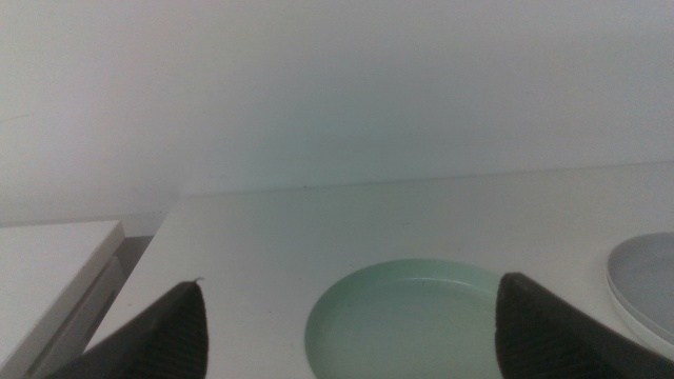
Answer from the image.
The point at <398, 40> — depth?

~579 mm

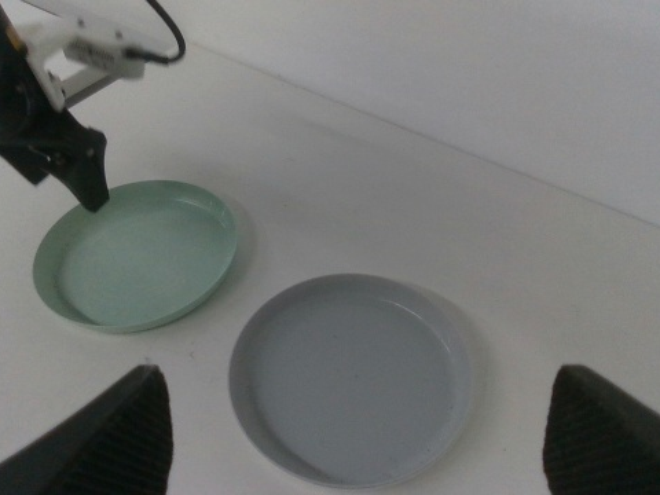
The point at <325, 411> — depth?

~472 mm

